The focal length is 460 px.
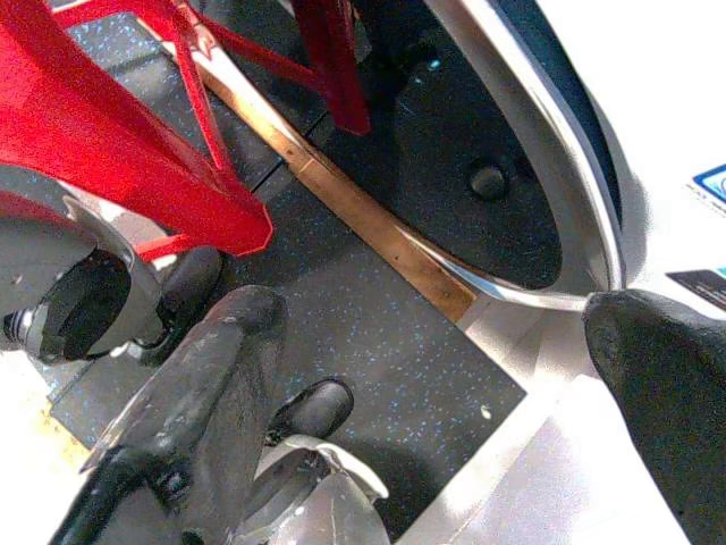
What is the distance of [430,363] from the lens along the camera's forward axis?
65.5 centimetres

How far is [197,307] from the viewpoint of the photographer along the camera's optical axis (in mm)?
649

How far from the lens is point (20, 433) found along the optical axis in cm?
67.2

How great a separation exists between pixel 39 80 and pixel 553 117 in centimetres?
34.3

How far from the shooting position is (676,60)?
0.15 metres

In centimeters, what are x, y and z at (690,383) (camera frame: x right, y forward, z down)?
(4.9, 6.8, 1.7)

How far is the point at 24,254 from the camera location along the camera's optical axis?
26.3cm

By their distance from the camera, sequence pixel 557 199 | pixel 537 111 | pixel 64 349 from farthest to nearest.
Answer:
1. pixel 64 349
2. pixel 557 199
3. pixel 537 111

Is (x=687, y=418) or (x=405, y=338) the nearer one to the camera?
(x=687, y=418)

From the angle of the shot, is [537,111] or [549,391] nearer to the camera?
[537,111]

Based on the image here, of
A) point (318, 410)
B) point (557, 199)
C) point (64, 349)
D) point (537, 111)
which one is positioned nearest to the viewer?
point (537, 111)

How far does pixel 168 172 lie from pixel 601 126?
1.307 feet

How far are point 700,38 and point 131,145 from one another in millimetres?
410

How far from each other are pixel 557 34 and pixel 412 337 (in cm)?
51.8

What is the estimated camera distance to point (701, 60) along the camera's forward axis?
0.14 metres

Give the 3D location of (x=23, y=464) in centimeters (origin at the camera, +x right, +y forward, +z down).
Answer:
(-49.4, 66.7, 28.7)

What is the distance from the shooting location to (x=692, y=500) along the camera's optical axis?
7.0 cm

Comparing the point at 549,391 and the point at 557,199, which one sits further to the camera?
the point at 549,391

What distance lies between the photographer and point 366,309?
66.1 cm

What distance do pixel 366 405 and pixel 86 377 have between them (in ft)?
1.32

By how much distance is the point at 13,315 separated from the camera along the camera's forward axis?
277 millimetres

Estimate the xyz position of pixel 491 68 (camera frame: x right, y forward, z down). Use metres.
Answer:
(0.052, 0.186, -0.080)

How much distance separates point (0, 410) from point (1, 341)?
1.706ft
